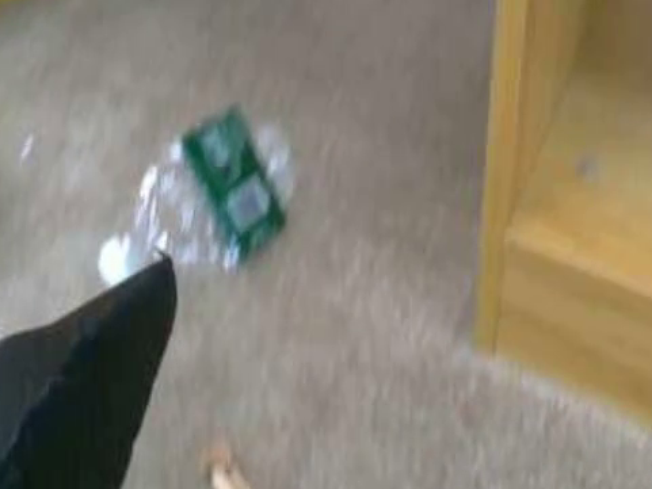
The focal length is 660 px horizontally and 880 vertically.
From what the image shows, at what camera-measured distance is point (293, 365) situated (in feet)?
1.55

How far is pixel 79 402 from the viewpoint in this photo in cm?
9.2

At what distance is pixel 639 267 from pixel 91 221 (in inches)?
17.42

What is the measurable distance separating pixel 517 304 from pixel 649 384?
0.292ft

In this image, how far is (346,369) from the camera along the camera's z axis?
46.6 cm

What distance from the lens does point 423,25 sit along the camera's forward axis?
71.7 centimetres

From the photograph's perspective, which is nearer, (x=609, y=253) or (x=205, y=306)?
(x=609, y=253)

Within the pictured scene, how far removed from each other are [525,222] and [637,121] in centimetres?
12.0

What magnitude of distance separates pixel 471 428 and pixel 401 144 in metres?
0.24

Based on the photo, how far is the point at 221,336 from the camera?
0.50 meters

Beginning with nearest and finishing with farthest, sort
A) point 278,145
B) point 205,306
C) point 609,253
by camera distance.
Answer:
1. point 609,253
2. point 205,306
3. point 278,145

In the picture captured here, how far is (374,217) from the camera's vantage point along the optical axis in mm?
552

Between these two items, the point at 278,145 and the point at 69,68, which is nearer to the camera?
the point at 278,145

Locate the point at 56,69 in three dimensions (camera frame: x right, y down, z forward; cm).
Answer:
(-28.3, -13.8, 73.6)

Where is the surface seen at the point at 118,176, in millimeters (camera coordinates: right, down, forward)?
(-185, -45, 621)

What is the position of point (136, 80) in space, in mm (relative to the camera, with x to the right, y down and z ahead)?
(-194, -127, 711)

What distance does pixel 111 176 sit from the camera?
0.62m

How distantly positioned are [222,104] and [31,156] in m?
0.18

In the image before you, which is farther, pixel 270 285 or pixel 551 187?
pixel 270 285

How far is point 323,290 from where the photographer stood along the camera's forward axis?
1.679 ft

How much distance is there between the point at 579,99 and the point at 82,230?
41.3 centimetres

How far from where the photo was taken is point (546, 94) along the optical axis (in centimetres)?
41.6

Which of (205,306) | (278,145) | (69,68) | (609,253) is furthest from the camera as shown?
(69,68)
